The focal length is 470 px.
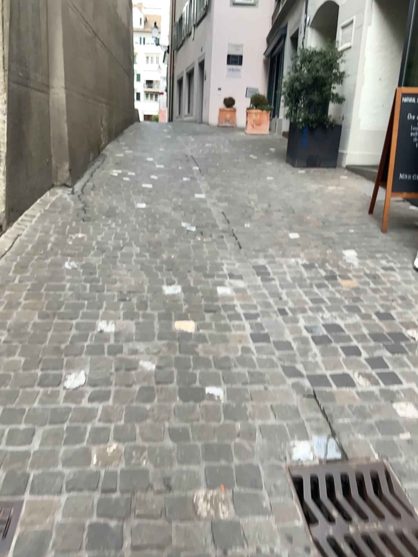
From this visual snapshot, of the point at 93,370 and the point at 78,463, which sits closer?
the point at 78,463

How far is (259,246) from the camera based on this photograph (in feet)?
12.3

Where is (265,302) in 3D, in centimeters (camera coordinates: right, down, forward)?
(35, 18, 284)

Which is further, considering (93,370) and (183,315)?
(183,315)

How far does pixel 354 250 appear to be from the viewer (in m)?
3.69

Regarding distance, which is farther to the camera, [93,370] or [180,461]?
[93,370]

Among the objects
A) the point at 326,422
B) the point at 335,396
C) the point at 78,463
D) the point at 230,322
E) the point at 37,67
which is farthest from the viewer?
the point at 37,67

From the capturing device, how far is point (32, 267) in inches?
117

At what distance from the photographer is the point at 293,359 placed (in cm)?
231

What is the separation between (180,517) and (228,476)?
24 centimetres

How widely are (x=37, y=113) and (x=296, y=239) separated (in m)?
2.53

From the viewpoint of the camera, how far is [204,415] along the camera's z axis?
73.9 inches

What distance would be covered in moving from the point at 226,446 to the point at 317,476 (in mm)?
340

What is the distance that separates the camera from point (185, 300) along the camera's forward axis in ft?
9.15

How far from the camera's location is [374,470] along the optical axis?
1691mm

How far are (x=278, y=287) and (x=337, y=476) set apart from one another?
1516 mm

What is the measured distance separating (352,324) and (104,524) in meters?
1.73

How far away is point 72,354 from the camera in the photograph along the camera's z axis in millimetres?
2170

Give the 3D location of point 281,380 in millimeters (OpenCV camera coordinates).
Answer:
(332, 495, 2139)

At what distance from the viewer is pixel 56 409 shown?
1834 mm

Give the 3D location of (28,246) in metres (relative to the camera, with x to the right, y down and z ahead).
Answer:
(-1.26, -0.19, 3.29)

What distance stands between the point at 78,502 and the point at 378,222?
3.64 metres

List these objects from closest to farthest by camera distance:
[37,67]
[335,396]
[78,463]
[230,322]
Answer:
[78,463], [335,396], [230,322], [37,67]
